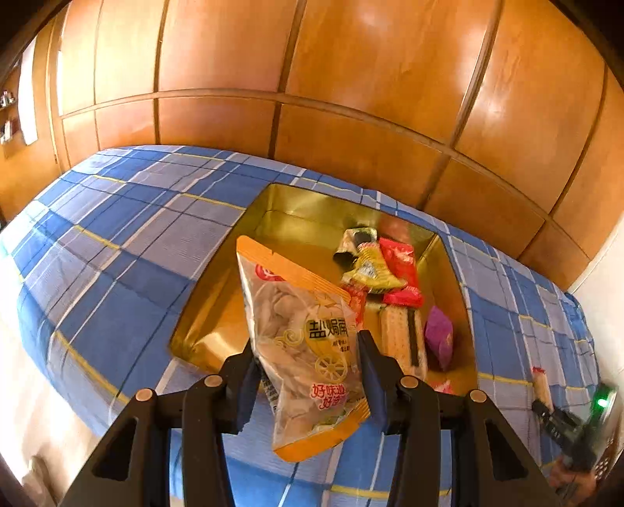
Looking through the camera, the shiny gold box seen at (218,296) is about 10 in away.
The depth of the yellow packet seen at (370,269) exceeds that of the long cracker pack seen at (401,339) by 2 in.
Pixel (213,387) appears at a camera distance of 3 in.
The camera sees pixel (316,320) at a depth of 4 in.
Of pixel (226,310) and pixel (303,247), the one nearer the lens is pixel (226,310).
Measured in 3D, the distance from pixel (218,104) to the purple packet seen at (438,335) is 25 in.
